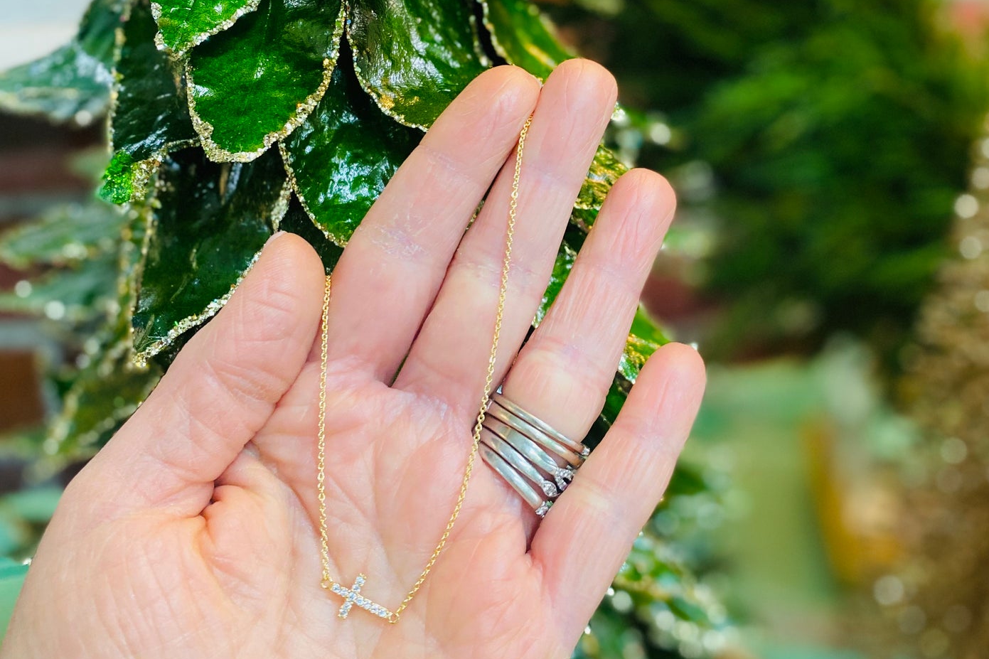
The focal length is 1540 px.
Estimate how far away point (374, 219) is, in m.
0.341
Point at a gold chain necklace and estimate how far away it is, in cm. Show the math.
Position in the image: (475, 438)
Edges: (344, 616), (527, 123)
Size in pixels = sqrt((527 - 344)**2 + (616 - 123)**2) = 526 px
True size ~ 11.9 cm
Depth = focal length * true size / size in pixels = 1540 * 11.9 / 526 = 34.8 cm
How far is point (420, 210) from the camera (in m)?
0.340
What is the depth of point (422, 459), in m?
0.353
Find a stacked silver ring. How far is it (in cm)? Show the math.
Position in the image: (529, 453)
Edges: (488, 407), (562, 491)
Size in pixels = sqrt((562 - 488)**2 + (491 - 407)**2) = 112 px
True size ~ 2.5 cm
Depth = focal length * true size / size in pixels = 1540 * 2.5 / 112 = 34.4 cm
